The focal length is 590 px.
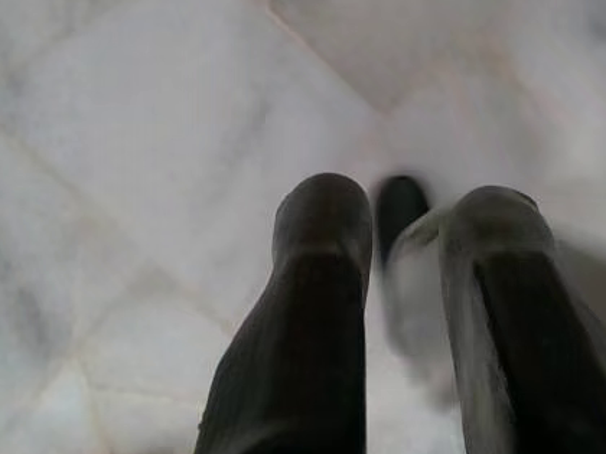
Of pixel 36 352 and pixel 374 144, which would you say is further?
pixel 36 352

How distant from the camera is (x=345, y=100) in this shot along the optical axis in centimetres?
60.6

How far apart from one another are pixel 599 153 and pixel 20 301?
651mm

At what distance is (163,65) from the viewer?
24.77 inches

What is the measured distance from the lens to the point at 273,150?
0.624 meters

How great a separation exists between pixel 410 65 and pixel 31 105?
41.2 centimetres

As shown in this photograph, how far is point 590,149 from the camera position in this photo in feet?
1.905

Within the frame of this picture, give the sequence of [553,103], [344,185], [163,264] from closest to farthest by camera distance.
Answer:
[344,185]
[553,103]
[163,264]

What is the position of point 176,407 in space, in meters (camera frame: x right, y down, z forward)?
(-0.139, 0.199, 0.678)

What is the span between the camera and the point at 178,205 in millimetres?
647

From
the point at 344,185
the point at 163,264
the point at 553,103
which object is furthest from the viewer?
the point at 163,264

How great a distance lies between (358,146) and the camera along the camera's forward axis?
0.611 meters

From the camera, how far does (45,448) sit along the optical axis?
27.96 inches

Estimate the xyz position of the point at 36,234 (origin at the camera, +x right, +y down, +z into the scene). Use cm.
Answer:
(-29.3, 0.7, 67.6)

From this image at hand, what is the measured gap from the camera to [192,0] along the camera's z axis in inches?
24.23

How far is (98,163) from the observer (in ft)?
2.146

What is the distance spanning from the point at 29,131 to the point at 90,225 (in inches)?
4.78

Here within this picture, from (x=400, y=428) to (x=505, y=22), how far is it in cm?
44.8

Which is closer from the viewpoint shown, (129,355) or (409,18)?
(409,18)

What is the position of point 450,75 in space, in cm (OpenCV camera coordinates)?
(15.2, -15.7, 58.8)

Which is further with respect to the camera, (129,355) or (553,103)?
(129,355)

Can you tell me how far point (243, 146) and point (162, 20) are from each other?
0.157 m

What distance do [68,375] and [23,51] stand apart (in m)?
0.361
